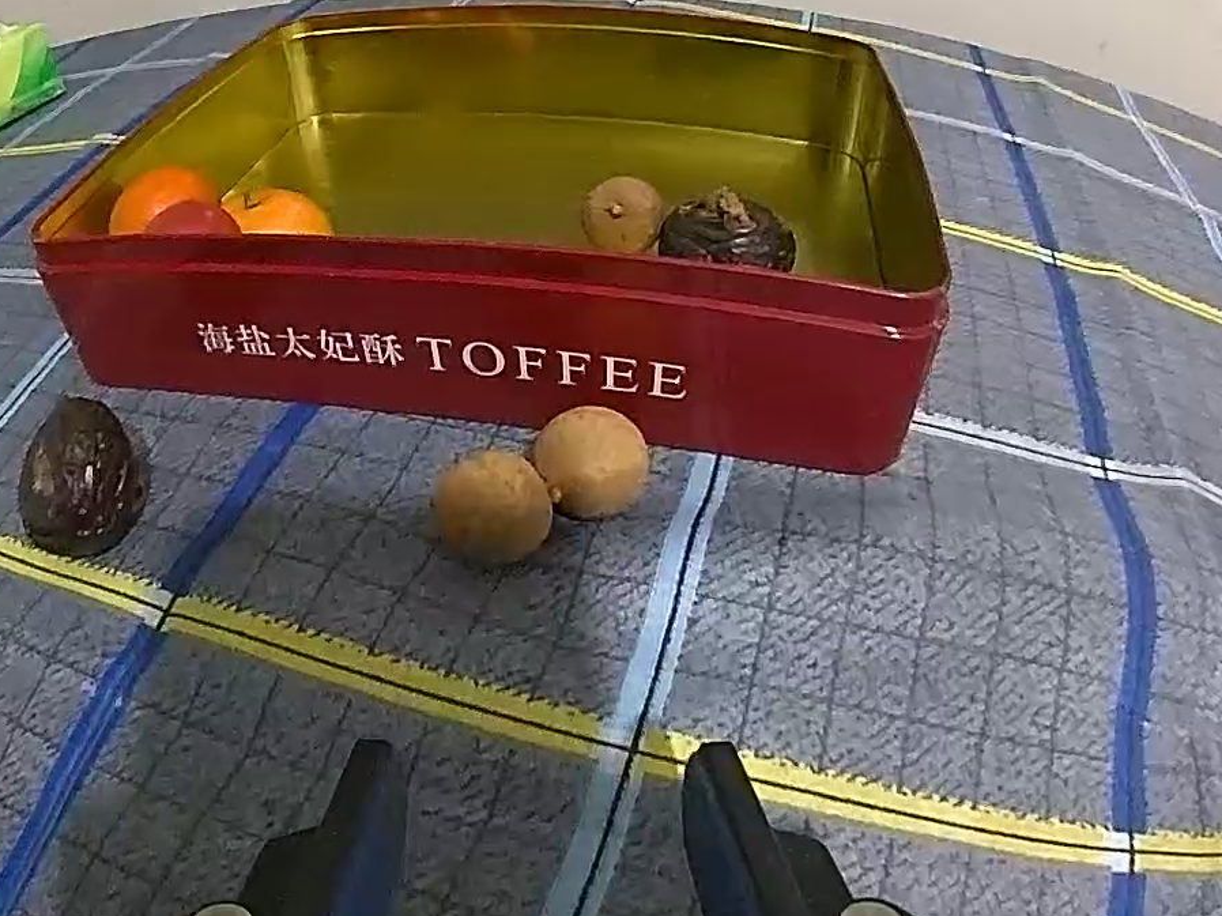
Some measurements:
Figure out whether the brown round fruit seen at (618,214) or the small brown fruit seen at (588,453) is nearer the camera.

The small brown fruit

Would the small brown fruit seen at (588,453) go between two walls 0.054 m apart? Yes or no?

Yes

how far apart the small brown fruit seen at (588,453) and the brown round fruit seen at (618,214)

~0.095 m

Give me the range from the camera to the dark wrinkled fruit seen at (82,478).

~0.170 m

